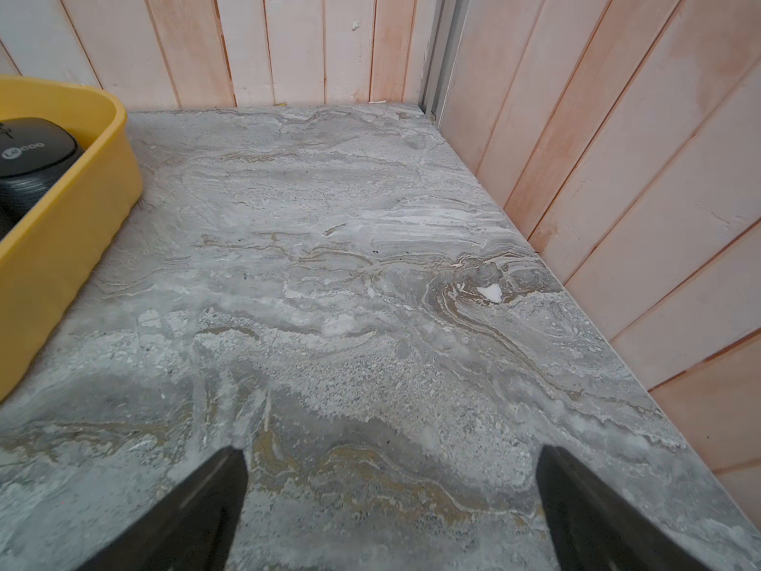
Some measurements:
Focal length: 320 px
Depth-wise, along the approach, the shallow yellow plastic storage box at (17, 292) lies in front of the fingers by 0.08 m.
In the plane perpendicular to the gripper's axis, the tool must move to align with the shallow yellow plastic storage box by 0.19 m left and 0.01 m up.
